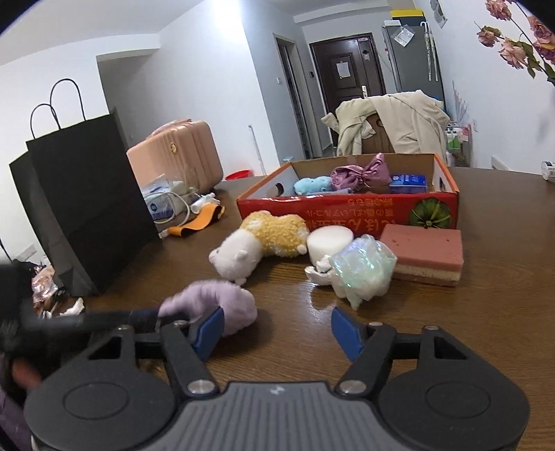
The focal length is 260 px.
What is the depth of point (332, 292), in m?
0.28
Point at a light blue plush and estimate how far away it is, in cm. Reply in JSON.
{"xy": [305, 187], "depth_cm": 49.7}
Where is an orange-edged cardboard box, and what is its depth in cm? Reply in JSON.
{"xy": [365, 213], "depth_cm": 32.1}
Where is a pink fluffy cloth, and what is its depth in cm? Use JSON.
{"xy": [205, 295], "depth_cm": 21.6}
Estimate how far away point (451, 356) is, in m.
0.07
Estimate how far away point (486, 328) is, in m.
0.17
